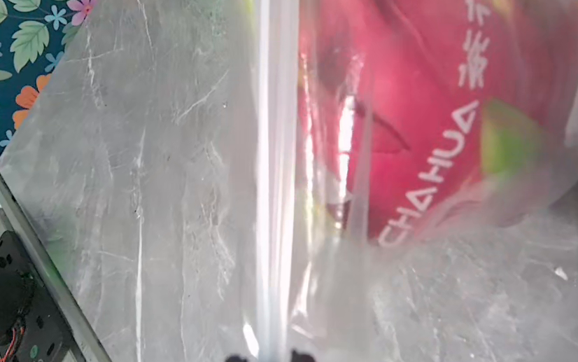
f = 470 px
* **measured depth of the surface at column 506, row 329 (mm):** 269
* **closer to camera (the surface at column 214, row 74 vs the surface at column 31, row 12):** surface at column 214, row 74
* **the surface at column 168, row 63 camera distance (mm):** 509
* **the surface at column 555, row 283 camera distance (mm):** 263
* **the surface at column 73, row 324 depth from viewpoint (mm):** 450
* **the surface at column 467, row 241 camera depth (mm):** 292
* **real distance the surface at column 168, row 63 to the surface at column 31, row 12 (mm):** 323
